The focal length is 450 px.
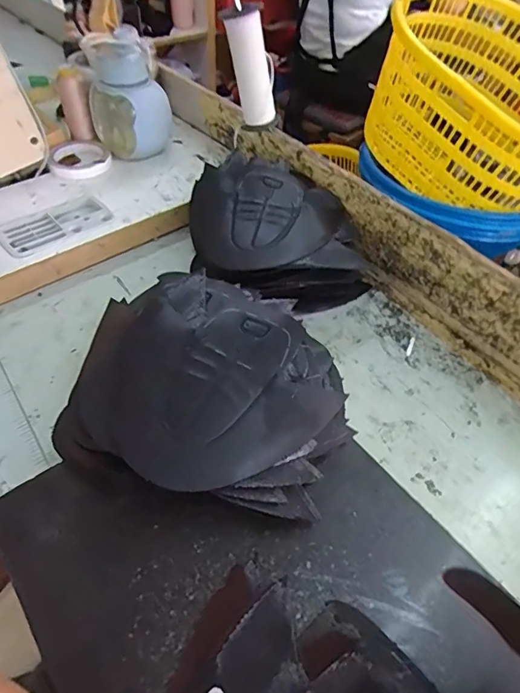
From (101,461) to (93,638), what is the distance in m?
0.14

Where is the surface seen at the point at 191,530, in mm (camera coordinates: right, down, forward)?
(-56, 152, 371)

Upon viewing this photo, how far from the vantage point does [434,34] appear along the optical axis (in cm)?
109.1

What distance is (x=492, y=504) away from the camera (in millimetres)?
426

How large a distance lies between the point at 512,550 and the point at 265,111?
60.1 centimetres

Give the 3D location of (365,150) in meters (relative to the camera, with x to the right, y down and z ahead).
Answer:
(0.260, -0.483, 1.109)

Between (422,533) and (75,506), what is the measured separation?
0.970ft

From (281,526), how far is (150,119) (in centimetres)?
59.8

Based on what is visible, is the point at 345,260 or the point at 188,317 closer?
the point at 188,317

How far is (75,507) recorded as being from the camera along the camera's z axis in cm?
38.6

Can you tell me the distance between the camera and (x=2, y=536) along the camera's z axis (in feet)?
1.18

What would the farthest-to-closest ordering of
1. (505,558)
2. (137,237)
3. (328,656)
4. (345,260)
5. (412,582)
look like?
(137,237)
(345,260)
(505,558)
(412,582)
(328,656)

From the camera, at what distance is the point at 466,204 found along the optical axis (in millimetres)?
1017

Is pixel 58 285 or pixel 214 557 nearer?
pixel 214 557

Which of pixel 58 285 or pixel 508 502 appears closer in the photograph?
pixel 508 502

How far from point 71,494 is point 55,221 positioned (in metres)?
0.39

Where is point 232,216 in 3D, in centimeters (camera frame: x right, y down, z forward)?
(-3.5, -16.7, 57.5)

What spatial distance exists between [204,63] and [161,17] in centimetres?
20.0

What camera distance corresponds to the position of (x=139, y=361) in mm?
401

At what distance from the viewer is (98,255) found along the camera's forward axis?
0.61 metres

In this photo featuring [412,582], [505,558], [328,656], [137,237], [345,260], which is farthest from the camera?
[137,237]

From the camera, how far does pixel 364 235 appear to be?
61.2cm

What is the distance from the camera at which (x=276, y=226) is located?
1.856 feet
